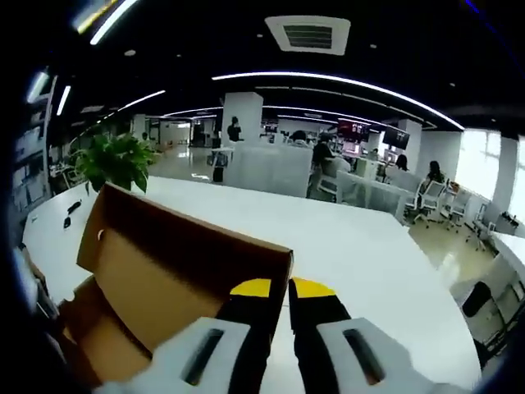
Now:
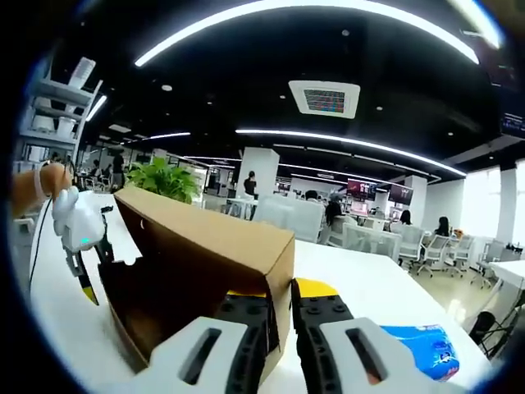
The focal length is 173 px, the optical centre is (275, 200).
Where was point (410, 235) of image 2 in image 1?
[407, 182]
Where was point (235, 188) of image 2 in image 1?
[219, 136]
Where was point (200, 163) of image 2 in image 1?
[182, 118]
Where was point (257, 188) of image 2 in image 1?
[242, 133]
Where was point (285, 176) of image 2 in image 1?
[271, 118]
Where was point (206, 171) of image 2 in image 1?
[189, 124]
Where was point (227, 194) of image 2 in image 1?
[212, 145]
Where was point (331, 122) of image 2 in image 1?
[318, 60]
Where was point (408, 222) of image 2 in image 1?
[405, 168]
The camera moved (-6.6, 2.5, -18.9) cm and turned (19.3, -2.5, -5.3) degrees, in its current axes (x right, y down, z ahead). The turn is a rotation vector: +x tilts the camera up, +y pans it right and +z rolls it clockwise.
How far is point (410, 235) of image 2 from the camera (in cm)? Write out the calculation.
Match in image 1: (407, 182)
Lens distortion: too large to triangulate
Depth ≈ 211.6 cm
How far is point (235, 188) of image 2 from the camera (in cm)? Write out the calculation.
Match in image 1: (219, 136)
Lens distortion: too large to triangulate
Depth ≈ 483.0 cm
